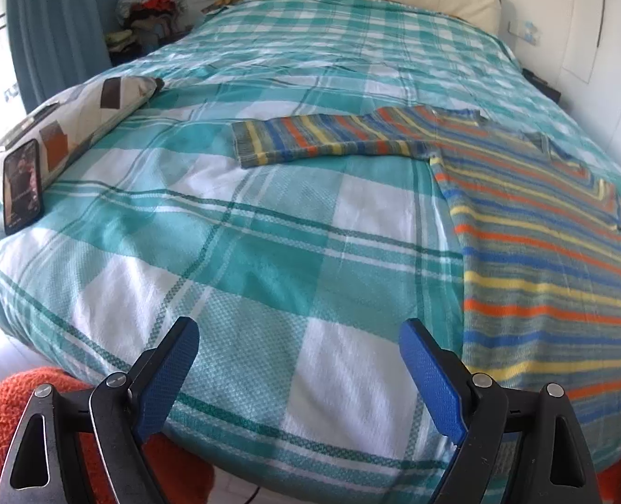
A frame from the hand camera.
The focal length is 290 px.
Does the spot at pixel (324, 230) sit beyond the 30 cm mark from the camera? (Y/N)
N
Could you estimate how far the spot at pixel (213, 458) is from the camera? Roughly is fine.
13 cm
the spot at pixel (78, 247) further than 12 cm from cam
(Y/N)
Y
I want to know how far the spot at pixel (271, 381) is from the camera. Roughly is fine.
15 cm
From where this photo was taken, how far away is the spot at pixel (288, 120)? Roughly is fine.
36 cm
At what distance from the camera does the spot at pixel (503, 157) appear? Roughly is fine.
33 cm
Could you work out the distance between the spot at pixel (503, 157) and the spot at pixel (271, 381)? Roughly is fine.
42 cm
